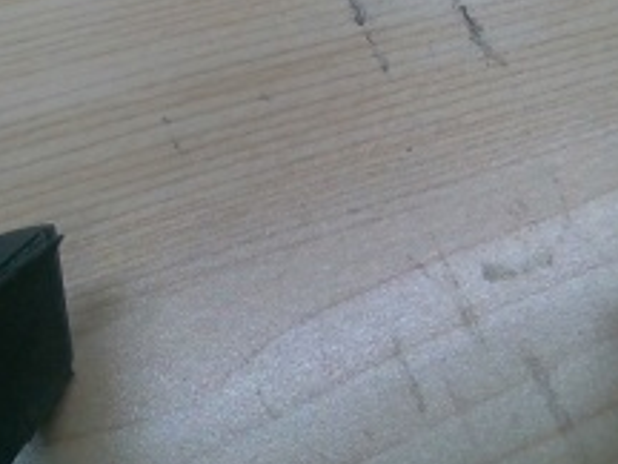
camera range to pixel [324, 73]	12.0 cm
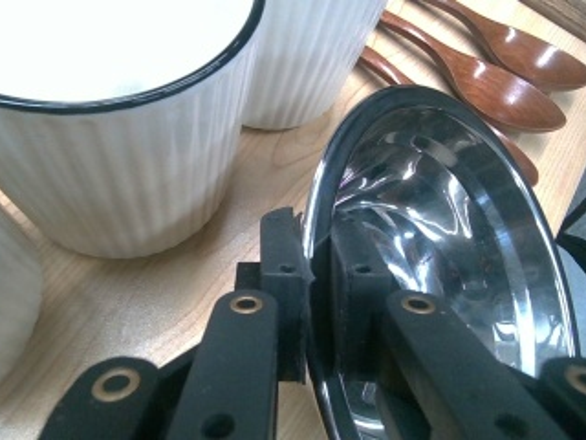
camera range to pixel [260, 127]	19.1 cm
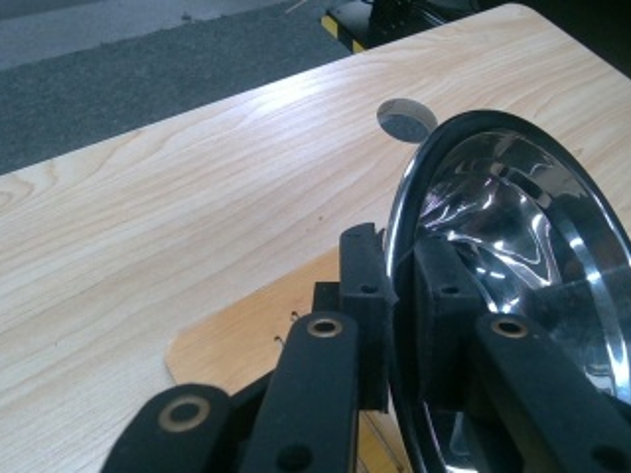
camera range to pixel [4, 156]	98.5 cm
